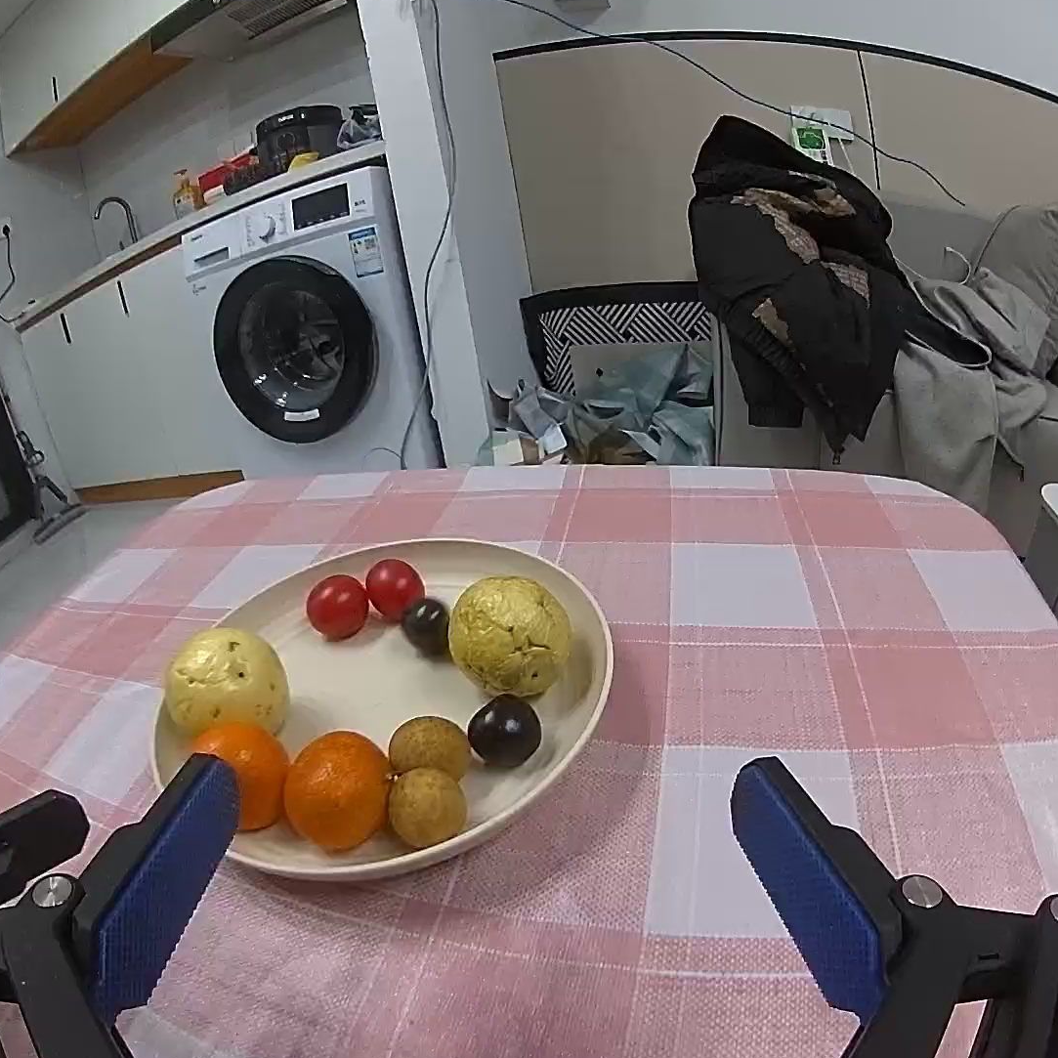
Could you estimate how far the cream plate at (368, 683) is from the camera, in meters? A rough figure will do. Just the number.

0.27

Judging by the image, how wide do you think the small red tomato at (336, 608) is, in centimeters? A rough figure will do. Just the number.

3

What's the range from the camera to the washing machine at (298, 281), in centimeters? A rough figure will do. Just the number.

132

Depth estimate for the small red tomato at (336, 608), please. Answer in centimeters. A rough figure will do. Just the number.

29

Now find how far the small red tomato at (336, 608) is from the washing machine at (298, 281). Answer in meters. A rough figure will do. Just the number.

1.37

